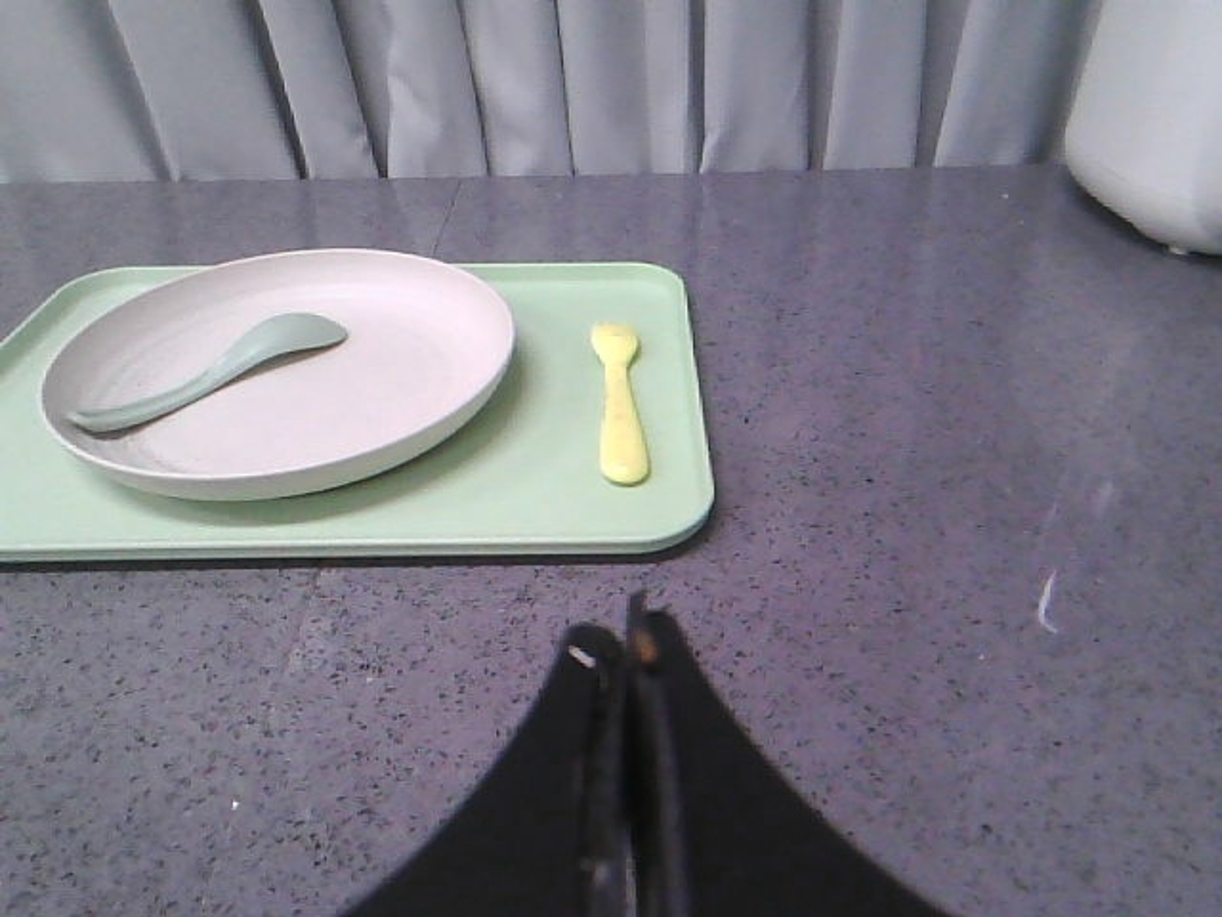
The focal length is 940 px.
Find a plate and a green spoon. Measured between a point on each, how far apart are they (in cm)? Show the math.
Plate: pixel (319, 421), depth: about 46.0 cm
Green spoon: pixel (291, 333), depth: about 50.6 cm
Gap across the image: about 5.6 cm
Depth gap = 50.6 - 46.0 = 4.6 cm
Distance = sqrt(gap across the image^2 + depth gap^2) = sqrt(5.6^2 + 4.6^2) = 7.2 cm
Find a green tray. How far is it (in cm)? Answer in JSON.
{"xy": [516, 486], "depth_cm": 42.3}
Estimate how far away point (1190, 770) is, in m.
0.299
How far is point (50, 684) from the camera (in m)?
0.339
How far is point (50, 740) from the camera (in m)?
0.318
